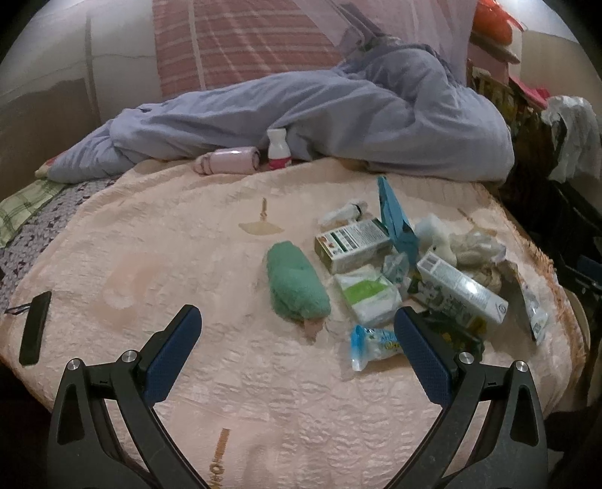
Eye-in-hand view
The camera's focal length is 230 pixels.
**Question:** Tell me which of the spot at pixel (395, 309) and the pink bedspread at (187, 241) sits nearer to the lens.
**Answer:** the spot at pixel (395, 309)

**Question:** Tell me which of the spot at pixel (425, 379) and the green towel at (297, 286) sits nearer to the lens.
**Answer:** the spot at pixel (425, 379)

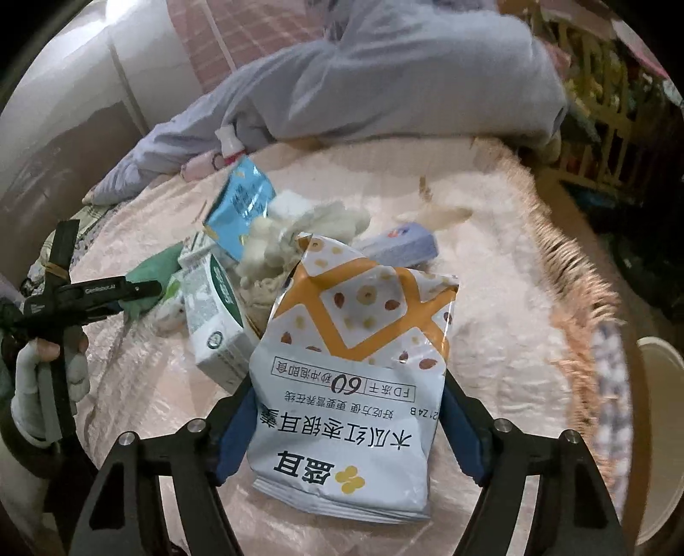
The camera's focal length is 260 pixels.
**Question:** Tell me which of the printed snack pouch at (355, 373) and the white-green carton at (216, 315) sits nearer to the lens.
**Answer:** the printed snack pouch

**Question:** Tell me which of the spot at pixel (364, 303) and the lilac box at (402, 246) sits nearer to the lens.
**Answer:** the spot at pixel (364, 303)

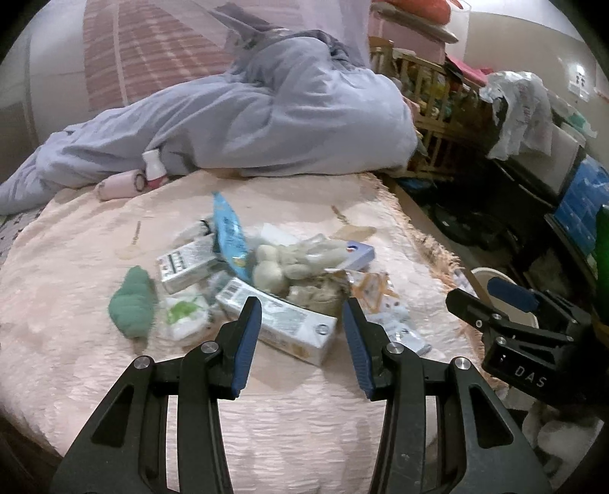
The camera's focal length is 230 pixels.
**Question:** Tell me which of the spot at pixel (316, 424) and the spot at pixel (342, 107) sits nearer to the lens.
**Answer:** the spot at pixel (316, 424)

**Question:** Tell me which of the spot at pixel (223, 83) and the heaped grey-blue quilt at (266, 114) sits nearer to the lens.
**Answer:** the heaped grey-blue quilt at (266, 114)

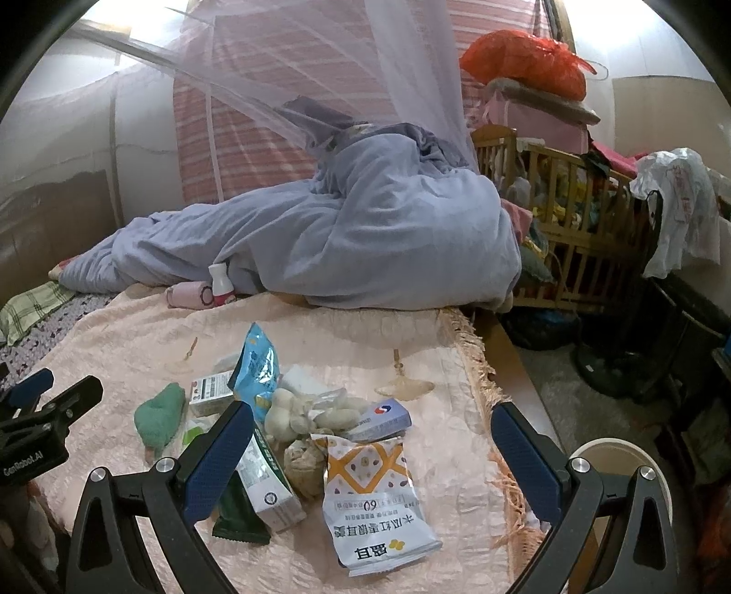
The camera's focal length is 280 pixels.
**Question:** Tell me which of the spot at pixel (511, 490) and the spot at pixel (561, 330) sits nearer to the lens.
**Answer:** the spot at pixel (511, 490)

**Question:** Tell me which of the spot at pixel (142, 188) and the spot at pixel (193, 330) sits nearer to the lens.
**Answer:** the spot at pixel (193, 330)

